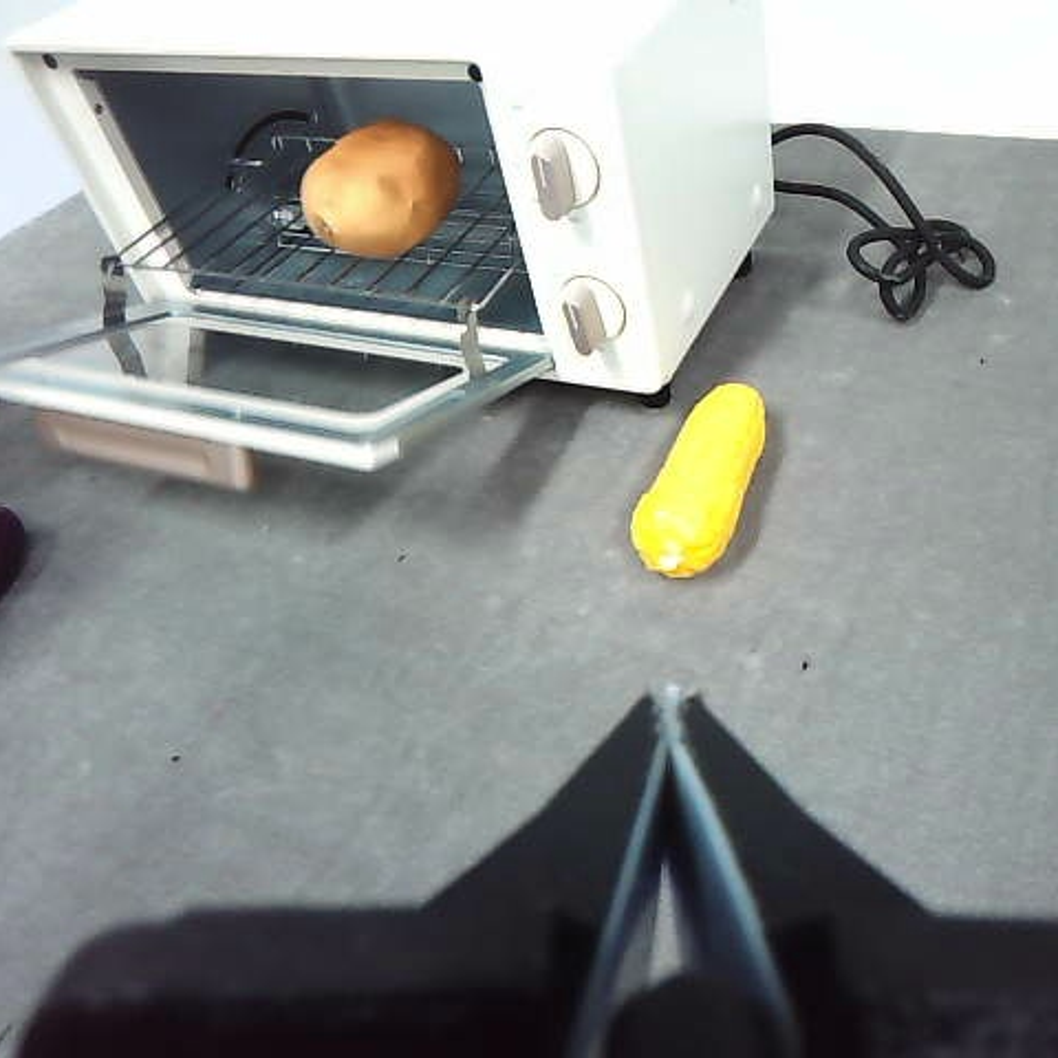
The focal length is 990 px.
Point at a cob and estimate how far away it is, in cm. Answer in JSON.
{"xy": [702, 481], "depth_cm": 46.5}
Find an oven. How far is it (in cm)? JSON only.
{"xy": [638, 133], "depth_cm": 45.0}
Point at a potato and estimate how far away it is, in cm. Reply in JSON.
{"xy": [380, 188], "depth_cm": 50.0}
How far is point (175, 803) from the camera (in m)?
0.417
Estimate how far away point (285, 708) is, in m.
0.445
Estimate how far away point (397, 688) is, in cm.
44.6
